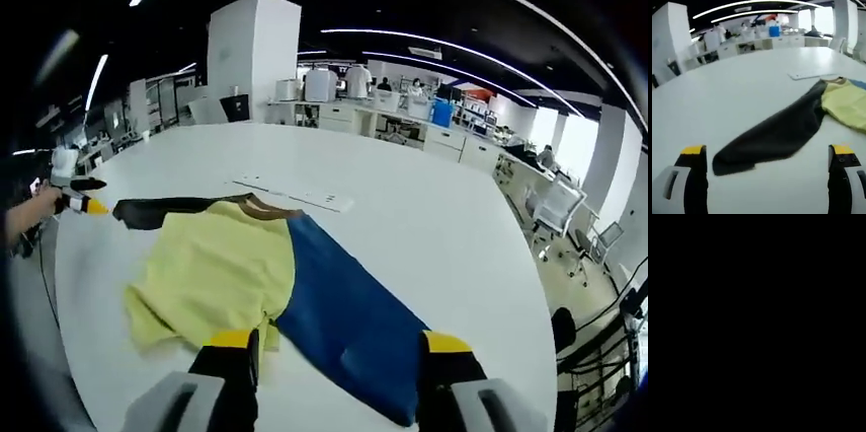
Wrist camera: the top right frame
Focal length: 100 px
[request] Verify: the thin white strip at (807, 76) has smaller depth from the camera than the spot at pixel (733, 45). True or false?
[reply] true
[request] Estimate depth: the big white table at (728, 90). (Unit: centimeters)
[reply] 39.7
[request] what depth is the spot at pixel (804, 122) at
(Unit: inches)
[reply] 8.7
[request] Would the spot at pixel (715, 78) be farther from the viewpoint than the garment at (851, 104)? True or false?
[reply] true
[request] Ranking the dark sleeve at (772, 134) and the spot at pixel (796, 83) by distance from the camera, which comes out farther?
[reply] spot at pixel (796, 83)
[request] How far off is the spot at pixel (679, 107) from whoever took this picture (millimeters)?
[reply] 368
